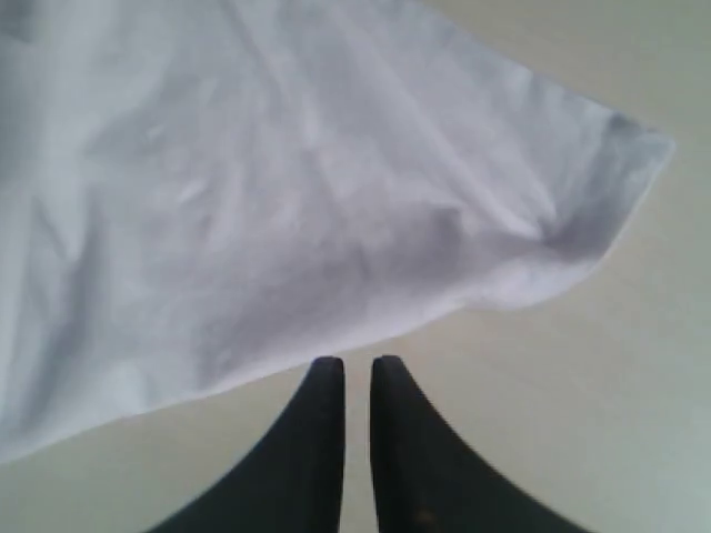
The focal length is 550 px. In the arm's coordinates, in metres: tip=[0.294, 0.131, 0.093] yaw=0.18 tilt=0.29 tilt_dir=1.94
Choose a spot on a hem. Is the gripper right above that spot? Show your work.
Hem: at (334, 334)
Going straight down, the gripper lands at: (366, 306)
Offset right in the picture: about -0.013 m
Offset up in the picture: about -0.012 m
Picture right, in the arm's axes = (cos(yaw), sin(yaw)) = (cos(0.18), sin(0.18)) = (0.984, 0.179)
Picture up, in the arm's axes = (-sin(yaw), cos(yaw)) = (-0.179, 0.984)
Move = offset right * picture right + offset up * picture up = -0.013 * (0.984, 0.179) + (-0.012) * (-0.179, 0.984) = (-0.011, -0.014) m
New position = tip + move = (0.294, 0.131) + (-0.011, -0.014) = (0.283, 0.117) m
Distance to move = sqrt((-0.011)^2 + (-0.014)^2) = 0.018 m
Lined up (within 0.02 m)? 0.018 < 0.02, so yes
